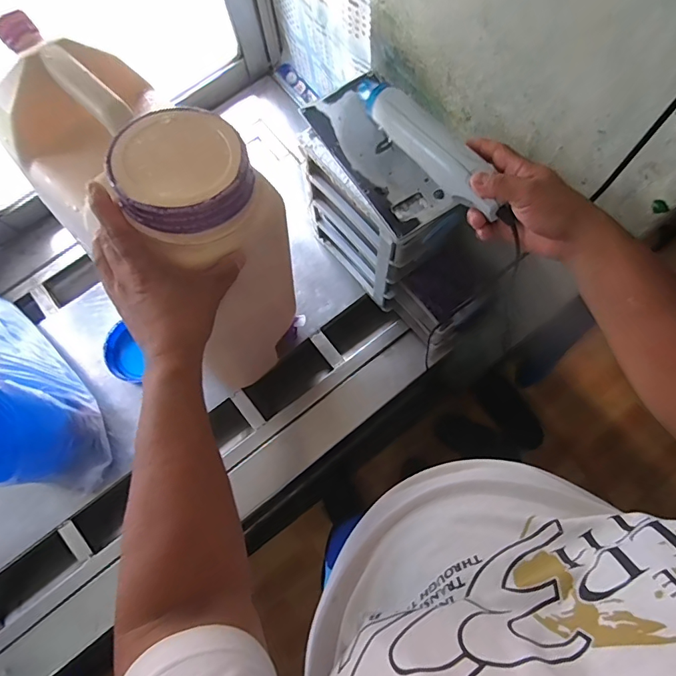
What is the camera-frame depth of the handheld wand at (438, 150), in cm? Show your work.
Edge pixels: (359, 84), (502, 208)
True span across the line of sight ≈ 20.1 cm
Apparent span = √((502 - 359)² + (208 - 84)²) = 189 px
Focal length ≈ 450 px
Distance from the camera = focal length · true span / apparent span = 450 · 20.1 / 189 = 47.9 cm
